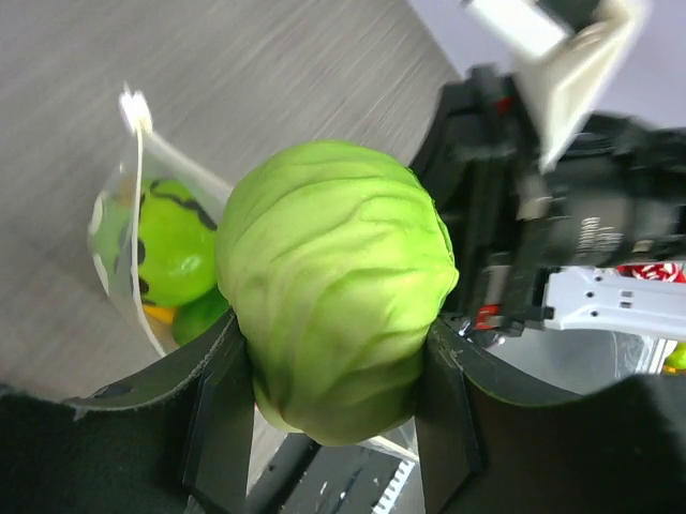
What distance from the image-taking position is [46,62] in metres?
0.345

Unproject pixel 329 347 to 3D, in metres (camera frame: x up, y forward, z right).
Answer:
(-0.022, 0.106, -0.004)

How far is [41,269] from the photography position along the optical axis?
0.334 m

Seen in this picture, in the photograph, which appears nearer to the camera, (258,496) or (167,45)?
(167,45)

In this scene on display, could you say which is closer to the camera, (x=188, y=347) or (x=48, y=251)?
(x=188, y=347)

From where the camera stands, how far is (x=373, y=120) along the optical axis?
1.682 feet

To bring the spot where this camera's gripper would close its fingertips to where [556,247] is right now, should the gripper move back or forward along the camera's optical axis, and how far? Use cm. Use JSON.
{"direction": "forward", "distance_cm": 2.0}

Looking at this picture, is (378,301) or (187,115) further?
(187,115)

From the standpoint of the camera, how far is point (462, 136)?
0.150 m

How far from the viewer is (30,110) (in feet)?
1.106

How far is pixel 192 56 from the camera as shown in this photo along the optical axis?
0.406m

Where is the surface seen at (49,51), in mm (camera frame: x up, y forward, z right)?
(173, 346, -245)

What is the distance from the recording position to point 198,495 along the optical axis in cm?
7.9

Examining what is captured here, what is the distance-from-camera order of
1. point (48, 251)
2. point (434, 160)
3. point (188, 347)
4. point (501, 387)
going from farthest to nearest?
point (48, 251)
point (434, 160)
point (188, 347)
point (501, 387)

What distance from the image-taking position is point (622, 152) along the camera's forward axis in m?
0.165

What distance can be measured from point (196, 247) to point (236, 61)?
26.8 centimetres

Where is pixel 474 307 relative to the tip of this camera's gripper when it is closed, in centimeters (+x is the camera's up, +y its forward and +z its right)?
(-0.4, 4.4, 6.3)

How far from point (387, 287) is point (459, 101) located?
0.319 feet

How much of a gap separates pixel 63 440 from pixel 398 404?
88mm

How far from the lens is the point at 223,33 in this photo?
0.423m

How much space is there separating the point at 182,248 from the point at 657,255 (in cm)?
23.4

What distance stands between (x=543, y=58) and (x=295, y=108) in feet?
1.185

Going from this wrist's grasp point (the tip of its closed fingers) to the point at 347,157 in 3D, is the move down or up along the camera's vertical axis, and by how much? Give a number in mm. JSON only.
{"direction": "up", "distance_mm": 46}

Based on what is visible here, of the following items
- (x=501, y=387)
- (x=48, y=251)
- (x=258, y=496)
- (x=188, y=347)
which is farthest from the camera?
(x=258, y=496)

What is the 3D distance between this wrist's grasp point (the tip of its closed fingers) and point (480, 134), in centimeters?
8.2

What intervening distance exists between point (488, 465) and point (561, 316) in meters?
0.387

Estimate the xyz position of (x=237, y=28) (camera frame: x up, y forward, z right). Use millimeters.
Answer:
(239, 431, -110)
